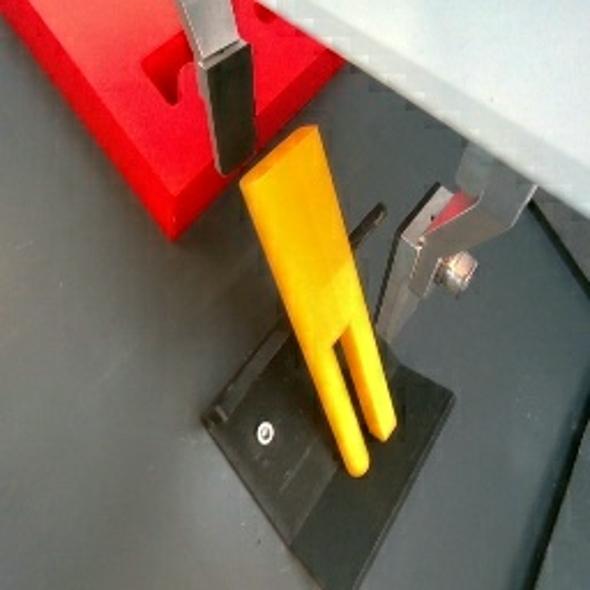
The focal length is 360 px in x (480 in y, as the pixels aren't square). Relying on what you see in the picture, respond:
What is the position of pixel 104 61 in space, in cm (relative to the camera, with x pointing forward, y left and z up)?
(18.9, 9.7, 9.3)

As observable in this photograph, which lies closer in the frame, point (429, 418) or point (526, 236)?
point (429, 418)

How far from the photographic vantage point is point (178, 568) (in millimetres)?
193

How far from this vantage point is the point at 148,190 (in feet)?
0.680

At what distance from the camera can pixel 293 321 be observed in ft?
0.567

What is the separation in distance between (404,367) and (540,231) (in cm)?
20.7

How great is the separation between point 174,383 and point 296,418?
76 millimetres

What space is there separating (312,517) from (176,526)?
78 mm

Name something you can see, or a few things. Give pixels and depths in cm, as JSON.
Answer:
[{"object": "fixture", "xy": [323, 462], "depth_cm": 22.4}]

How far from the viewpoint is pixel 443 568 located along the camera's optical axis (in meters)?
0.242

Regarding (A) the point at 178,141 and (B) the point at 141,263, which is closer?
(A) the point at 178,141

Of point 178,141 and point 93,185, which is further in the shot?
point 93,185

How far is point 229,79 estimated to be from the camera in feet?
0.476

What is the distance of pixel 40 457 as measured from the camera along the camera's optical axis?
0.605 feet

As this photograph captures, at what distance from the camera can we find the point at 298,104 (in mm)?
270

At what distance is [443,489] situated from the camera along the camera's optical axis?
25.4cm

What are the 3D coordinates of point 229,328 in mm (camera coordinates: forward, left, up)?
(230, 38, -16)

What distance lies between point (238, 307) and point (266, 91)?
4.03 inches
